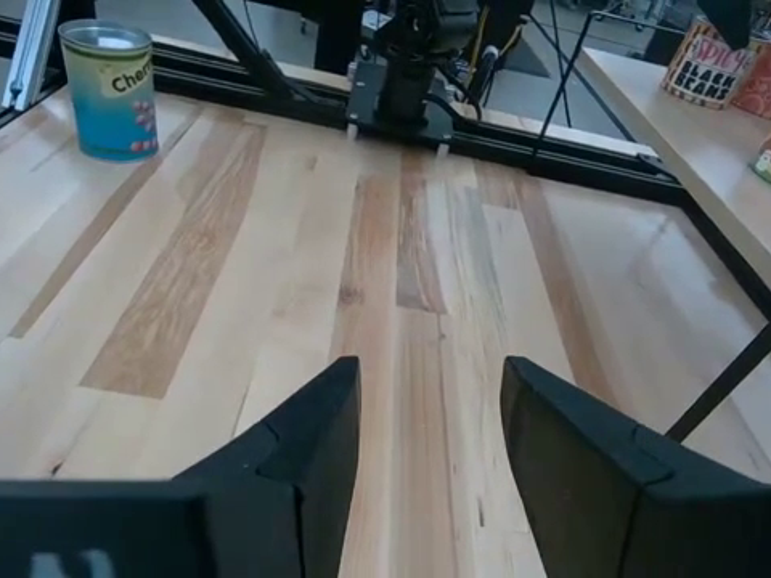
vertical aim offset for the small can seen at (106, 48), gripper frame: up: 9 cm
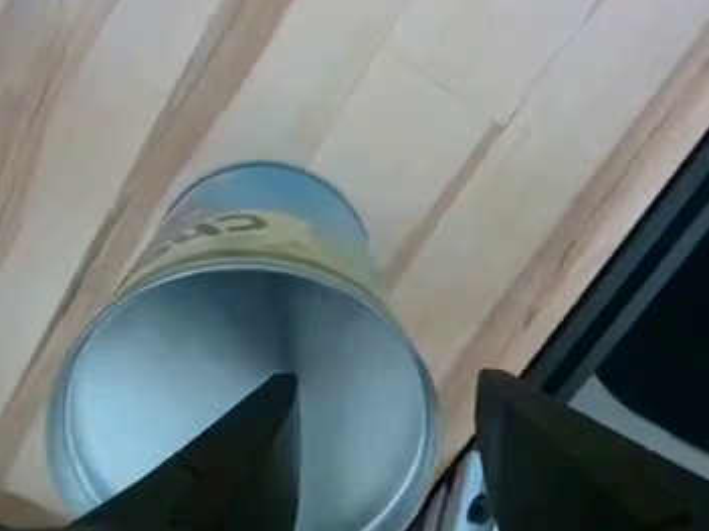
vertical aim offset for the can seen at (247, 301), gripper frame: up: 2 cm
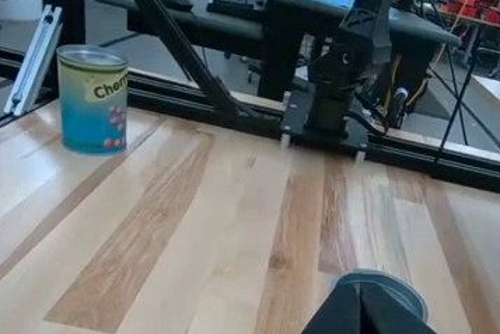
vertical aim offset for the small can seen at (93, 68), gripper frame: up: 5 cm
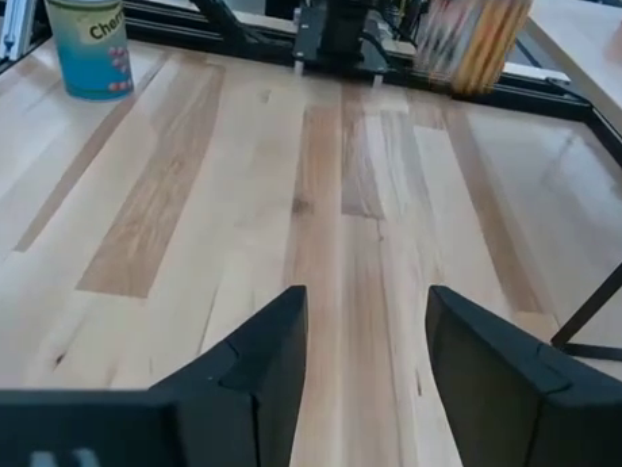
vertical aim offset for the small can seen at (81, 16), gripper frame: up: 10 cm
